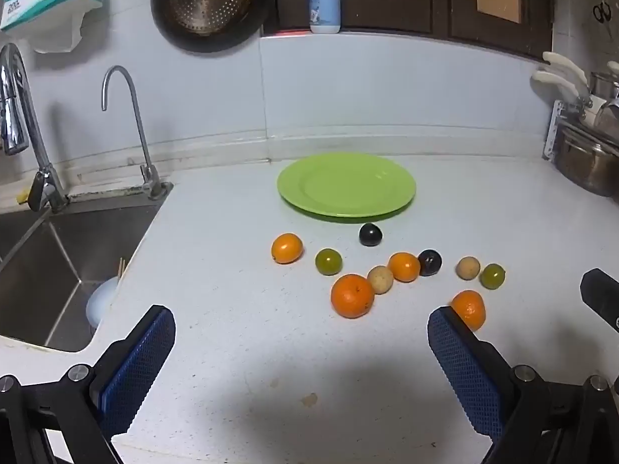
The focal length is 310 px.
Before the grasp: does the big orange at (350, 295) fit within a 7.7 centimetres grip aperture? Answer yes or no. Yes
When you look at this photo, can you tell me which of the two, the green plate or the big orange at (350, 295), is positioned farther away from the camera that took it? The green plate
